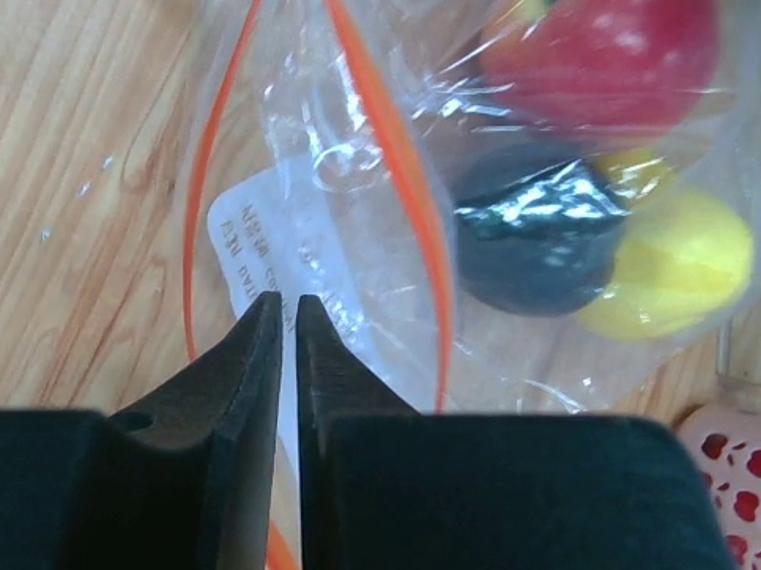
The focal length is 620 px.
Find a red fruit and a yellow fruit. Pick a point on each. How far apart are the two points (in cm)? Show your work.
Red fruit: at (601, 35), depth ≈ 20.4 cm
Yellow fruit: at (686, 255), depth ≈ 22.6 cm
Gap across the image ≈ 8.6 cm
Depth gap = 22.6 − 20.4 = 2.2 cm
Straight-line distance = √(gap across the image² + depth gap²) = √(8.6² + 2.2²) = 8.9 cm
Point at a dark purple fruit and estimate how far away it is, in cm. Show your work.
Pixel: (538, 213)
Edge pixels: (540, 142), (540, 315)
Span in pixels = 315 − 142 = 173 px
True span ≈ 6.2 cm
Depth = focal length × true span / span in pixels = 620 × 6.2 / 173 = 22.2 cm
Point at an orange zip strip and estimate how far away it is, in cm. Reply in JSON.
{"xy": [402, 155], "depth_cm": 23.2}
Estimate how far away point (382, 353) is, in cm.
23.3
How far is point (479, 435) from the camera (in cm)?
3.3
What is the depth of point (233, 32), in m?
0.20
